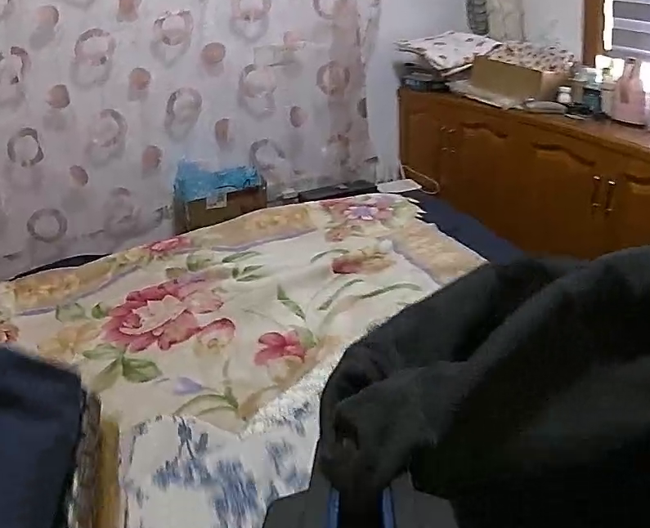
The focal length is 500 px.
[request] When you look at this photo, can you tell me which of the two, the surface at (x=503, y=348) or the surface at (x=460, y=239), is positioned farther away from the camera that took it? Format: JSON
[reply] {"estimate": "surface at (x=460, y=239)"}
[request] When you look at this photo, can you tell me which of the two, the surface at (x=322, y=225) or the surface at (x=328, y=45), is positioned farther away from the camera that took it? Format: JSON
[reply] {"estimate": "surface at (x=328, y=45)"}
[request] When you look at this photo, can you tell me which of the two, the surface at (x=159, y=409) or the surface at (x=114, y=295), is positioned farther away from the camera that took it? Format: JSON
[reply] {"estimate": "surface at (x=114, y=295)"}
[request] What's the range from the camera to the surface at (x=352, y=182)? In feet, please. Format: JSON
[reply] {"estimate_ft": 7.2}
